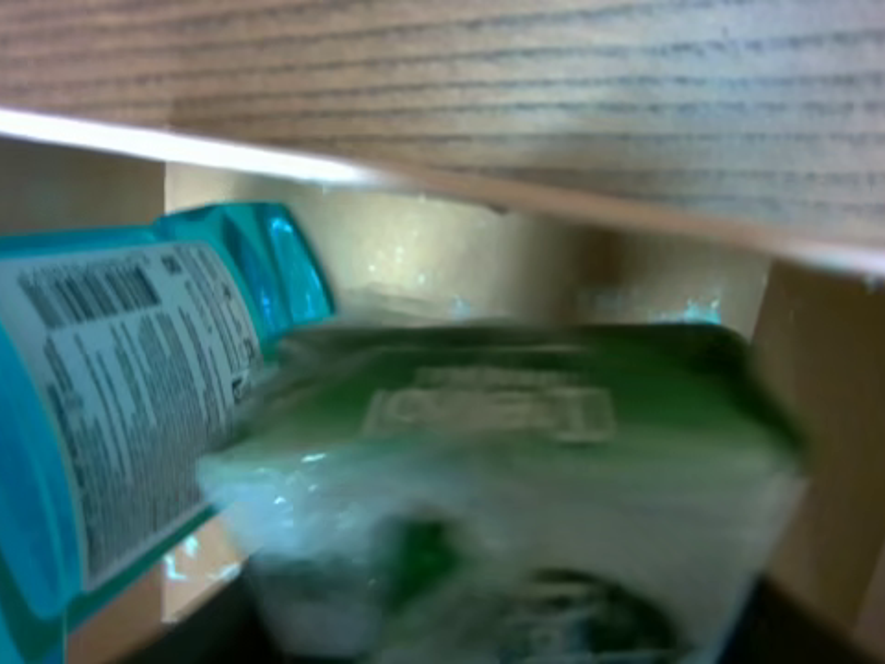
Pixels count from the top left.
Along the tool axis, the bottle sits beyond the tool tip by 0.8 inches.
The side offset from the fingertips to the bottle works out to 2.7 inches left.
